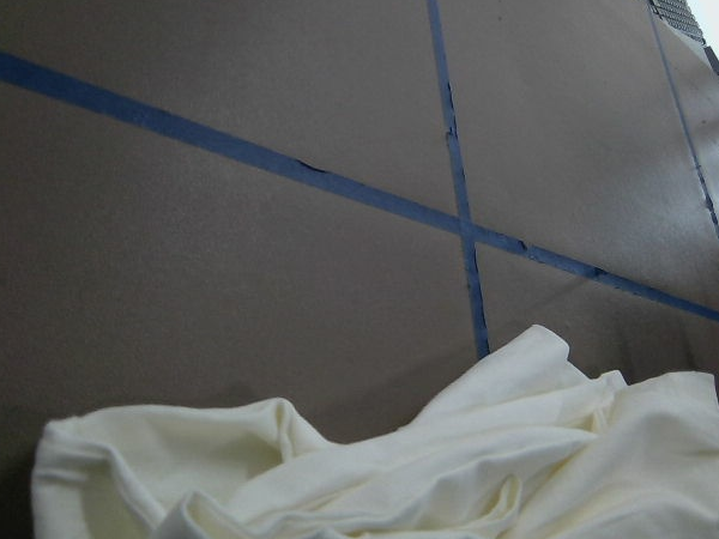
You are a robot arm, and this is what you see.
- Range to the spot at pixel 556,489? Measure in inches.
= 8.7
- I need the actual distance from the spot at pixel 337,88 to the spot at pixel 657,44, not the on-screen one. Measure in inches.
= 22.0
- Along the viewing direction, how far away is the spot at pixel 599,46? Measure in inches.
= 20.7
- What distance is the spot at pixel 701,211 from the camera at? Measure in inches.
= 21.7
